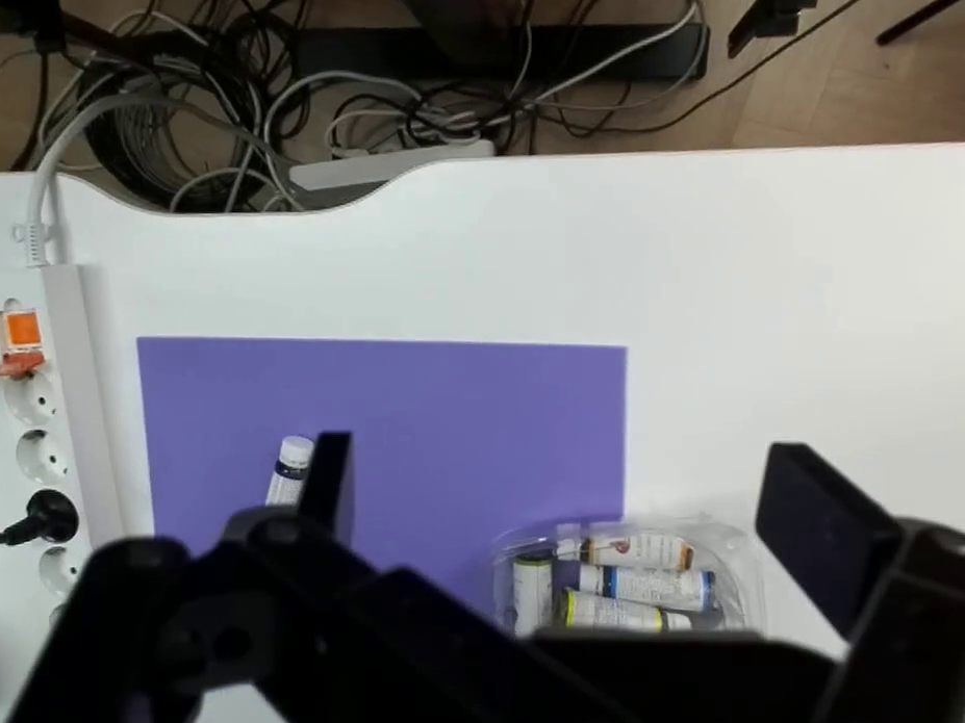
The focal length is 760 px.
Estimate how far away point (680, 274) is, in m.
0.45
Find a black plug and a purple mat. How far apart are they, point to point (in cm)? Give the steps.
Black plug: pixel (53, 514), depth: about 52.4 cm
Purple mat: pixel (415, 415), depth: about 49.8 cm
Difference in the image plane: about 25.8 cm
Depth difference = 52.4 - 49.8 = 2.6 cm
Distance = sqrt(difference in the image plane^2 + depth difference^2) = sqrt(25.8^2 + 2.6^2) = 25.9 cm
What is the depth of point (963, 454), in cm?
43.8
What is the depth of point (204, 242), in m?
0.51
